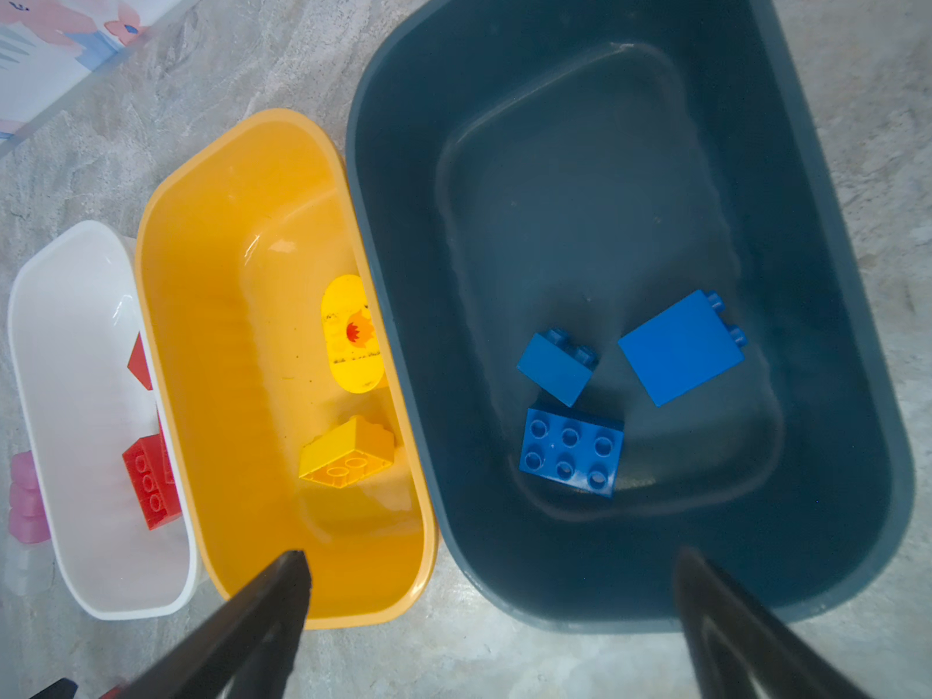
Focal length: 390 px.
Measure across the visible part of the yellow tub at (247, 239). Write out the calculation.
True size: about 24.3 cm
Edges: (214, 142), (339, 626)
Size in pixels = sqrt((339 - 214)^2 + (626 - 142)^2) = 500 px
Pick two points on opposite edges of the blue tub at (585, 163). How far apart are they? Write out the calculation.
True size: about 16.3 cm
Edges: (397, 372), (848, 242)
Size in pixels = sqrt((848 - 397)^2 + (372 - 242)^2) = 469 px
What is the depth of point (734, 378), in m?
0.183
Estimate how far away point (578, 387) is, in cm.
17.9
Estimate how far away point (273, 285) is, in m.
0.280
